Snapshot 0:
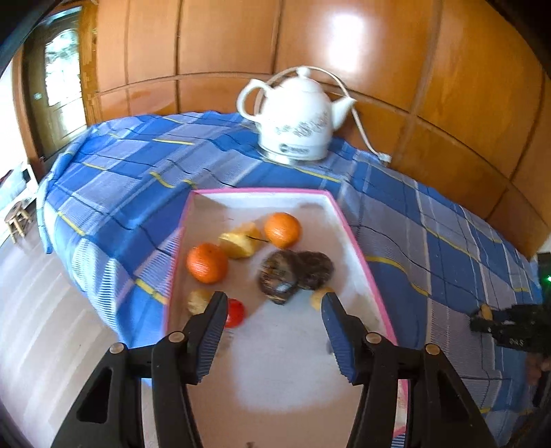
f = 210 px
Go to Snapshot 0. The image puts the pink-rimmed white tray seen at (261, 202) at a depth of 28 centimeters.
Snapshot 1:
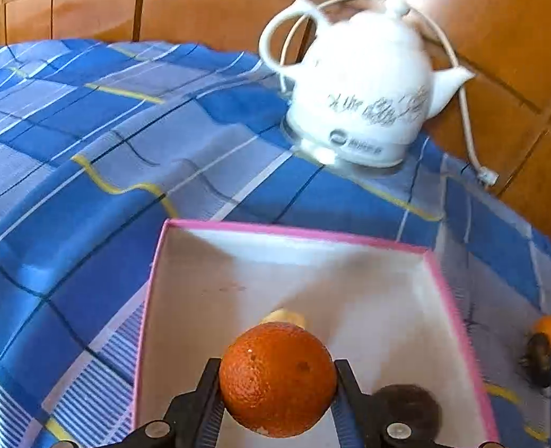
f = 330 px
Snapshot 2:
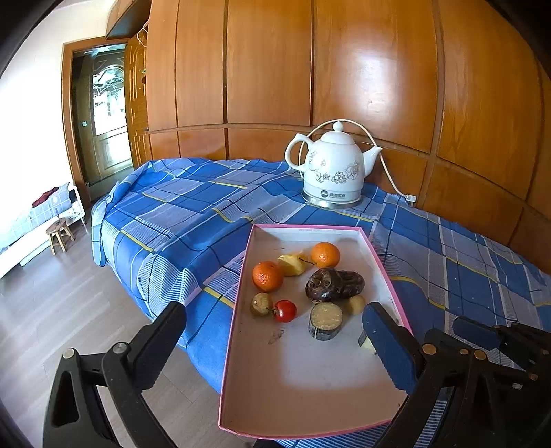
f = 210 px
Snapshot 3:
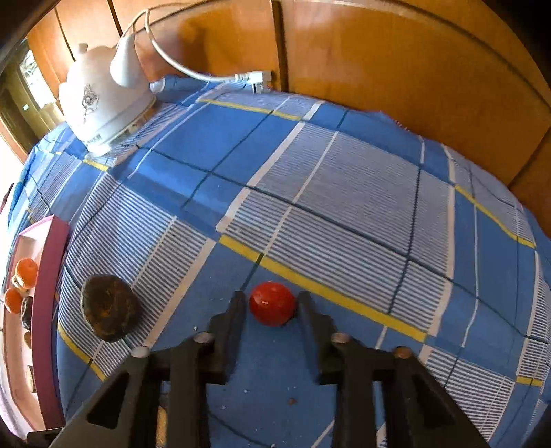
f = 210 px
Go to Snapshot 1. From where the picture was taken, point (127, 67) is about 46 centimeters away.
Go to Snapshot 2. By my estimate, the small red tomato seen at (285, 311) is 22 centimeters from the camera.
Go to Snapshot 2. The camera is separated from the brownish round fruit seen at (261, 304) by 22 centimeters.
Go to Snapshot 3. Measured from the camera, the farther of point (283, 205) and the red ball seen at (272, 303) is point (283, 205).
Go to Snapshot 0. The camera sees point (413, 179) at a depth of 48 centimeters.
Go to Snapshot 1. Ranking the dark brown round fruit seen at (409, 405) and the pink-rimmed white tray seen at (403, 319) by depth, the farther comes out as the pink-rimmed white tray.
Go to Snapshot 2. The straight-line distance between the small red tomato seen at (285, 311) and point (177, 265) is 19 centimeters.
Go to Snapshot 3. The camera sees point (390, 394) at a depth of 5 centimeters.
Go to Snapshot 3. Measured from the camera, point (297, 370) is 11 centimeters away.
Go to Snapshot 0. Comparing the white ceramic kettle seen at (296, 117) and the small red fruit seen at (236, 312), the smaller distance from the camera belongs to the small red fruit.
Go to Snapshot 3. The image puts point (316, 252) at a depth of 14 centimeters.
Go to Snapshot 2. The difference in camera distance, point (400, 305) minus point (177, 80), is -56 centimeters.
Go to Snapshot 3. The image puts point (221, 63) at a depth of 25 centimeters.
